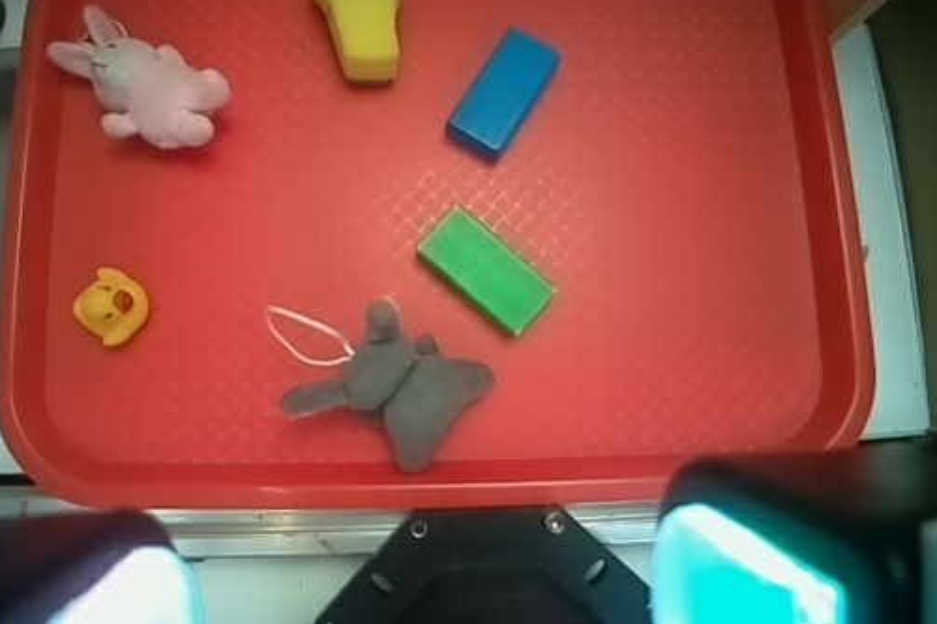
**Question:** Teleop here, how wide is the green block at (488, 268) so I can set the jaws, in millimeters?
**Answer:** 30 mm

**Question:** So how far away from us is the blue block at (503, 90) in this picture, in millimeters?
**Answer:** 292 mm

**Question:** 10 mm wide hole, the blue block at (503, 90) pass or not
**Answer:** no

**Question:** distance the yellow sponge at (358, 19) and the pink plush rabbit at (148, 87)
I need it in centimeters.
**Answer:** 10.1 cm

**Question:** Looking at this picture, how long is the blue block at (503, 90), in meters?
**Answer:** 0.064 m

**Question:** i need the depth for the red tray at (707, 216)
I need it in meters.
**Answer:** 0.297 m

